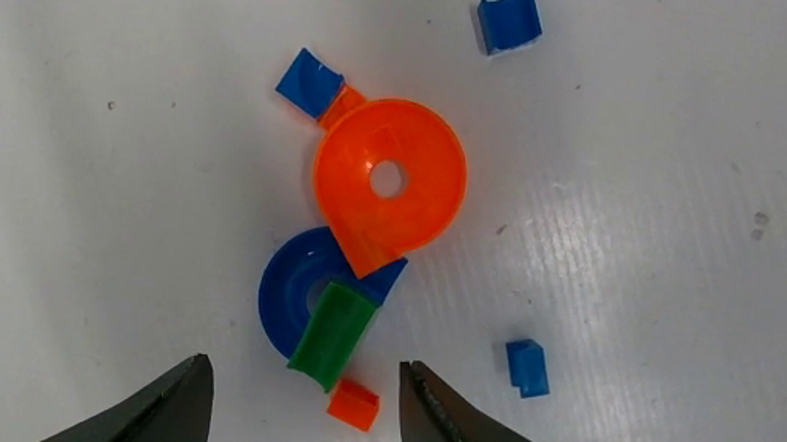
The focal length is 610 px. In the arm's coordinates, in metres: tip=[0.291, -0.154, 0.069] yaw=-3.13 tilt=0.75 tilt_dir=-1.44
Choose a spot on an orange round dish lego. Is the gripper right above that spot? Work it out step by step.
Orange round dish lego: at (376, 228)
Spot straight below the gripper: (320, 345)
Offset right in the picture ≈ 0.016 m
Offset up in the picture ≈ 0.035 m
Picture right, in the arm's axes = (cos(yaw), sin(yaw)) = (cos(-3.13), sin(-3.13)) = (-1.000, -0.012)
Picture up, in the arm's axes = (-sin(yaw), cos(yaw)) = (0.012, -1.000)
Move = offset right * picture right + offset up * picture up = 0.016 * (-1.000, -0.012) + 0.035 * (0.012, -1.000) = (-0.016, -0.035) m
Target = tip + move = (0.291, -0.154) + (-0.016, -0.035) = (0.275, -0.189) m
Distance to move = sqrt((-0.016)^2 + (-0.035)^2) = 0.038 m
Lined up (within 0.02 m)? 0.038 >= 0.02, so no
